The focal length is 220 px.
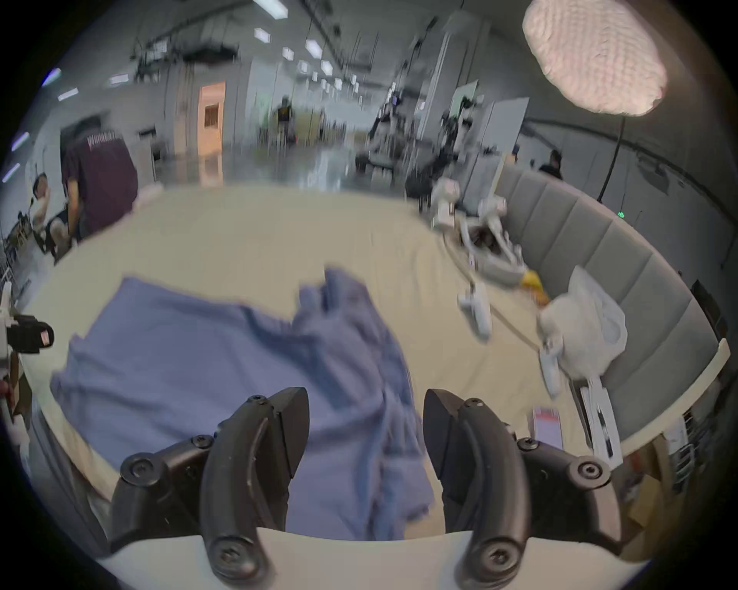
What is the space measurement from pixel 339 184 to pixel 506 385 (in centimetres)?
320.4

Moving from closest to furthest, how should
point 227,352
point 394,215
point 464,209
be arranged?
point 227,352 → point 394,215 → point 464,209

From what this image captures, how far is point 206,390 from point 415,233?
0.695 m

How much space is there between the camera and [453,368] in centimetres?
33.6

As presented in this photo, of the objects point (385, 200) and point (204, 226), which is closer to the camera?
point (204, 226)

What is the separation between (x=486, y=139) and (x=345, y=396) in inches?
138.51

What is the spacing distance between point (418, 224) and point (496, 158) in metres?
2.423

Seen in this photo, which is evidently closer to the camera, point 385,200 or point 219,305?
point 219,305

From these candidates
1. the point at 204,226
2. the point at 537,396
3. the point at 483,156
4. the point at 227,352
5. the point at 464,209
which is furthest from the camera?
the point at 464,209

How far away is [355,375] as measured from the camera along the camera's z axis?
27.4 cm

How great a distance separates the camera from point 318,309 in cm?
34.6

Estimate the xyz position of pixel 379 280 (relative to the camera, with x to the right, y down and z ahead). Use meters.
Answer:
(0.022, -0.031, 0.469)

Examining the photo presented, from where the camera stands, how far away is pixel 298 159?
4026mm

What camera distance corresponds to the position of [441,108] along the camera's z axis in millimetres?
3819

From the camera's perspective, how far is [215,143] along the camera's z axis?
4.483m

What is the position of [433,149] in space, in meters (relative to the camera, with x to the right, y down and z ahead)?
(0.772, -1.754, 2.179)

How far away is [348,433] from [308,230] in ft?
1.696

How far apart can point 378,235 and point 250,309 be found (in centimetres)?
42.3

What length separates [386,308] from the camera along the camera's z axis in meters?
0.410

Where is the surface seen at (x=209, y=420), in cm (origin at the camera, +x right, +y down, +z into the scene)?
(-20.2, 15.8, 19.7)

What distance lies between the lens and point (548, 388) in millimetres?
317

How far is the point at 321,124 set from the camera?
16.453 ft
